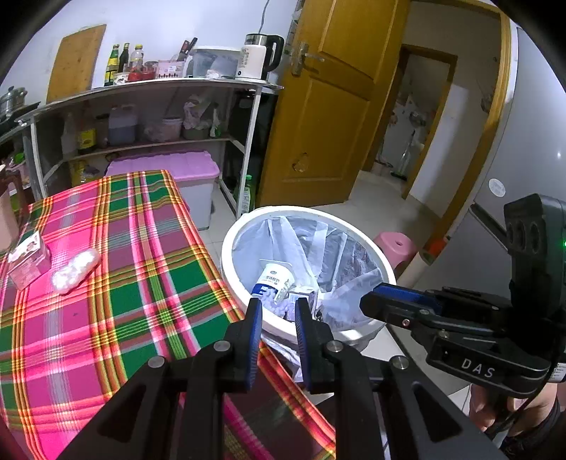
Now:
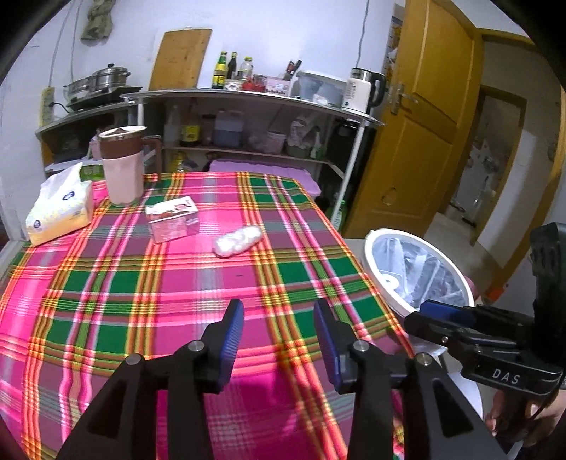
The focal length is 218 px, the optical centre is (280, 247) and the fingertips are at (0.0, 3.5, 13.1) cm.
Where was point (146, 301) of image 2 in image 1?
[15, 356]
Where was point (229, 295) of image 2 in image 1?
[66, 340]
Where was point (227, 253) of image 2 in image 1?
[64, 290]
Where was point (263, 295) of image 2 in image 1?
[94, 335]
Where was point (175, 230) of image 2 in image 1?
[29, 273]
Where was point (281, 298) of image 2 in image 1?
[110, 336]
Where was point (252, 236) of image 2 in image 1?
[84, 264]
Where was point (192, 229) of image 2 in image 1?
[43, 267]
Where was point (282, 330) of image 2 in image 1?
[111, 377]
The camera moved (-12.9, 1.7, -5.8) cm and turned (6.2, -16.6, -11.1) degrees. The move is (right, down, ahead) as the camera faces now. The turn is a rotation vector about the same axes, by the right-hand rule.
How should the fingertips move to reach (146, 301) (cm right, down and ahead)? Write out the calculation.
In image 1: (15, 356)
Lens distortion: too large to triangulate
Estimated depth ≈ 19.3 cm
Right of the camera ≈ -14.1 cm
Down from the camera ≈ 5.7 cm
Offset = (right, down, depth) − fingertips = (-14.1, 5.7, 19.3) − (0.0, 3.5, 13.1) = (-14.1, 2.2, 6.2) cm
Between the fingers? no
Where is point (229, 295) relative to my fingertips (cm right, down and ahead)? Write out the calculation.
In image 1: (66, 340)
Lens distortion: too large to triangulate
Estimated depth ≈ 22.4 cm
Right of the camera ≈ -5.4 cm
Down from the camera ≈ 5.2 cm
Offset = (right, down, depth) − fingertips = (-5.4, 5.2, 22.4) − (0.0, 3.5, 13.1) = (-5.4, 1.7, 9.3) cm
Between the fingers? no
